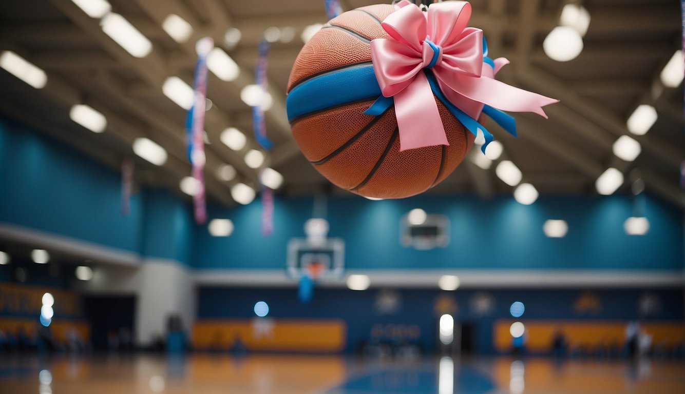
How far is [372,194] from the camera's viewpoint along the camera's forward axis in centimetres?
220

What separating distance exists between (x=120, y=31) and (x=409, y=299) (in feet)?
52.1

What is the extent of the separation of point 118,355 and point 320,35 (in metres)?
19.1

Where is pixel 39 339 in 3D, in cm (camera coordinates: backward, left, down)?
(-1944, 891, 419)

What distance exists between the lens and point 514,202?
23.8 meters

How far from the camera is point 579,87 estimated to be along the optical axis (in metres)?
14.7

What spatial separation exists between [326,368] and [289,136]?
6951 mm

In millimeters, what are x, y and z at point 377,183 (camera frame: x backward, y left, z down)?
(-2105, -110, -42)

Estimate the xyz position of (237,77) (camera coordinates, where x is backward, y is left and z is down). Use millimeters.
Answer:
(-14078, 2238, -2555)

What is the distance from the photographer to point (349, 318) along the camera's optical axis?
25.0 m

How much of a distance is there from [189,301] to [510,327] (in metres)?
11.9

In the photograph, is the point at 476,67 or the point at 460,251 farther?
the point at 460,251

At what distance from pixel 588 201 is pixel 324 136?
76.7 ft

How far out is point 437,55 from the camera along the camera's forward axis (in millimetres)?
1868

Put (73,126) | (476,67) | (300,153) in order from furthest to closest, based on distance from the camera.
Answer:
1. (300,153)
2. (73,126)
3. (476,67)

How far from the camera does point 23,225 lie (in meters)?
15.6

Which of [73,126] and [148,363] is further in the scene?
[73,126]

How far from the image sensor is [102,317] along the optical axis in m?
23.8

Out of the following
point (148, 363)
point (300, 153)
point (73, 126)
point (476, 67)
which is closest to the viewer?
point (476, 67)

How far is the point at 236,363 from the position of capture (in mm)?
15891

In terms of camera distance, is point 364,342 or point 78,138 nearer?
point 78,138

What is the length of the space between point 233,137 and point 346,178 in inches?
638

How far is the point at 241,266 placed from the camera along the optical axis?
24.4 metres
